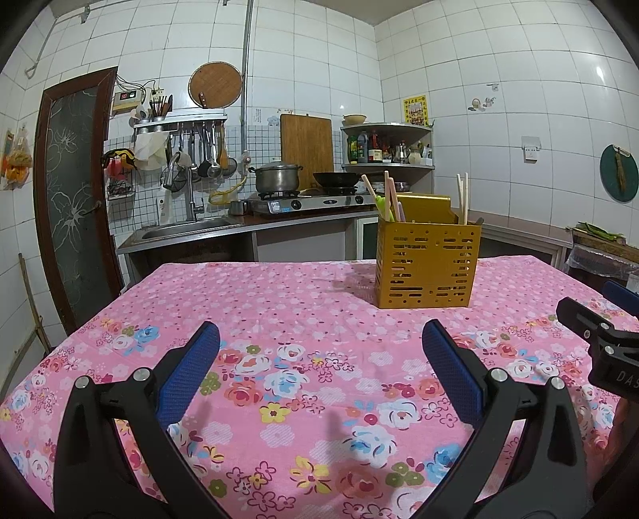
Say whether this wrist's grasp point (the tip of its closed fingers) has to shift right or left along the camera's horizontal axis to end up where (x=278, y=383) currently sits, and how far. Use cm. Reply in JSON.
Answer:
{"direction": "left", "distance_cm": 3.9}

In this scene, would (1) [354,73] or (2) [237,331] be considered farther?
(1) [354,73]

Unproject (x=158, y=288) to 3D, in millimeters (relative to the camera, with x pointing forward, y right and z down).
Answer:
(406, -315, 67)

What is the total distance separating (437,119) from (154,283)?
209.0cm

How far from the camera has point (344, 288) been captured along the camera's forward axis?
42.1 centimetres

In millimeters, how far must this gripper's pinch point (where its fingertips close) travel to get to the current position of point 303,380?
124

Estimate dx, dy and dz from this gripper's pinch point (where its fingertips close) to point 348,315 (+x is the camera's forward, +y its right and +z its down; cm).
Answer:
(20.2, 4.1, 5.0)

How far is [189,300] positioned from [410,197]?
406mm

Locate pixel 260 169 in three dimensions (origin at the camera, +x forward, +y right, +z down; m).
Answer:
(1.236, -0.313, -0.450)

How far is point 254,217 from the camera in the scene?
1259mm

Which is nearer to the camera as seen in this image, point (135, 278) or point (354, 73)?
point (135, 278)

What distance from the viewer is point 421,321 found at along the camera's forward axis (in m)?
0.31

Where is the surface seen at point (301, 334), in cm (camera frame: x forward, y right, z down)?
(29.1, -2.2, 9.9)

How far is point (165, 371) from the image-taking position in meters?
0.07

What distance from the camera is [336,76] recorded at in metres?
1.69

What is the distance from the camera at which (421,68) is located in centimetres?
154.3

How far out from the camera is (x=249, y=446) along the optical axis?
140 millimetres

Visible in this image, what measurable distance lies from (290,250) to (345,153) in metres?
1.11

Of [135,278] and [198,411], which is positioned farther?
[135,278]

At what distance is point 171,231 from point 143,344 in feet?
3.34

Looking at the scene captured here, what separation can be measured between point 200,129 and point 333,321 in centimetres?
144.9

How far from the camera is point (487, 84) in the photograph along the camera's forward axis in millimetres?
1134

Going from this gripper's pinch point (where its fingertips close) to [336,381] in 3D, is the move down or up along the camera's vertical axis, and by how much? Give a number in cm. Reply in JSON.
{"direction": "down", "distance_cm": 8.8}

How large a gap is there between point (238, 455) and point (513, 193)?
6.096 ft

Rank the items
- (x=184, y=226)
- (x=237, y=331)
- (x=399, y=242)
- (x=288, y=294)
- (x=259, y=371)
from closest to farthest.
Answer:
(x=259, y=371), (x=237, y=331), (x=399, y=242), (x=288, y=294), (x=184, y=226)

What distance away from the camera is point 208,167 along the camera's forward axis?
4.161 ft

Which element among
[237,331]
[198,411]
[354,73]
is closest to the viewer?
[198,411]
